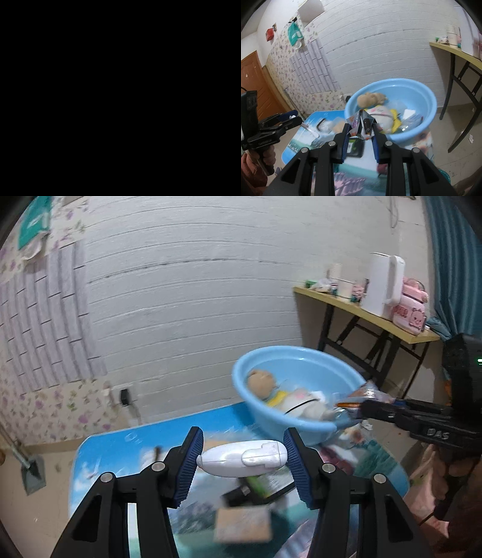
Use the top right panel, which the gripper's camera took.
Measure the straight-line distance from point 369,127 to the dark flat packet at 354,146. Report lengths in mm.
152 mm.

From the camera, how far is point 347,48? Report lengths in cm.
66.2 cm.

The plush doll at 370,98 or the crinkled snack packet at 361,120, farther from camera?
The plush doll.

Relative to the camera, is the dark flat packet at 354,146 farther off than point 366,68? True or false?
False.

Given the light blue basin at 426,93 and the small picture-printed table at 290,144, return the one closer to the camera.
The light blue basin.

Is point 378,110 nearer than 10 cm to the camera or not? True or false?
False.

